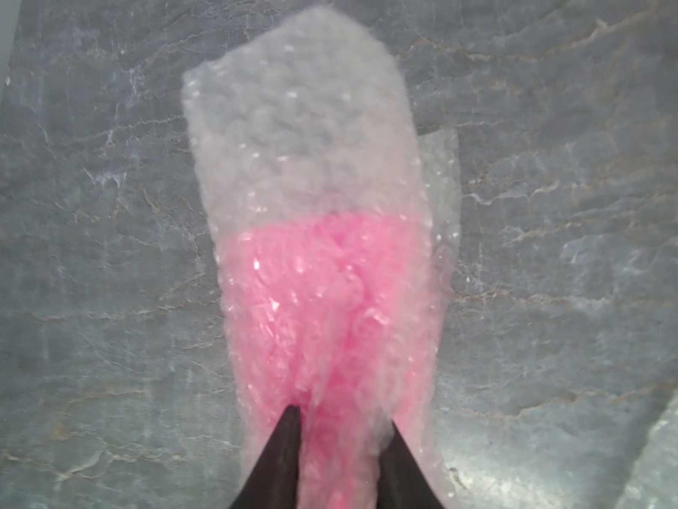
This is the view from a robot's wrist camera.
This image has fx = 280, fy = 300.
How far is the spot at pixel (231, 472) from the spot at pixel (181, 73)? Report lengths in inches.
Between the spot at pixel (231, 472) and the spot at pixel (181, 73), the distance is 9.6in.
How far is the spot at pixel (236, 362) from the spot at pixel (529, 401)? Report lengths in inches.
Between the spot at pixel (236, 362) and the spot at pixel (529, 401), the distance is 6.5in.
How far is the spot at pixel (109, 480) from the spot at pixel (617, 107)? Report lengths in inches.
Between the spot at pixel (109, 480) and the spot at pixel (617, 107), the distance is 14.5in.
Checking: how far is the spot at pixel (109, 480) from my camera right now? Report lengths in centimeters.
The camera sees the spot at pixel (109, 480) at a depth of 17.5cm.
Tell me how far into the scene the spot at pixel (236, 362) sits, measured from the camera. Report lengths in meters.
The spot at pixel (236, 362) sits 0.172m from the camera.
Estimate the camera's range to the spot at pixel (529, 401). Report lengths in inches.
Measured from the camera, the spot at pixel (529, 401) is 6.1in away.
